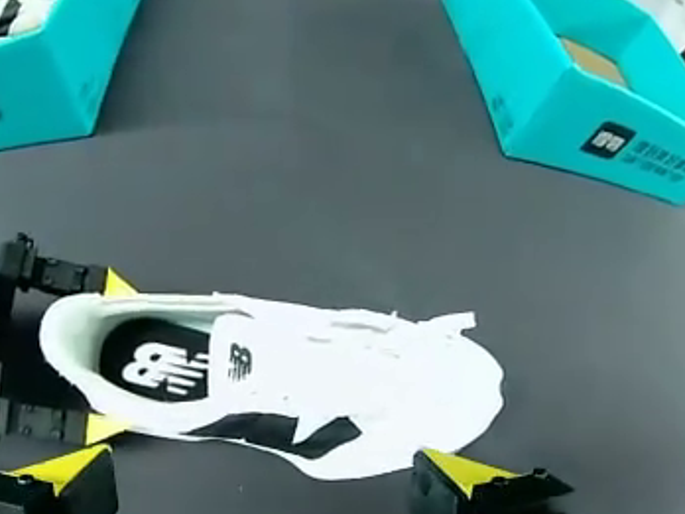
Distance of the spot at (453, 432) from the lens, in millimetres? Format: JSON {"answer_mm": 249}
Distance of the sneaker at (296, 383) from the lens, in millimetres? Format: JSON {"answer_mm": 204}
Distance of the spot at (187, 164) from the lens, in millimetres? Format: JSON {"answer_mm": 342}
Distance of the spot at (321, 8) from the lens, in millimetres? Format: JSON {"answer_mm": 465}
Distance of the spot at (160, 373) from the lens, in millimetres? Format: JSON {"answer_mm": 236}
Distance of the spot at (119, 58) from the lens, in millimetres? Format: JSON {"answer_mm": 385}
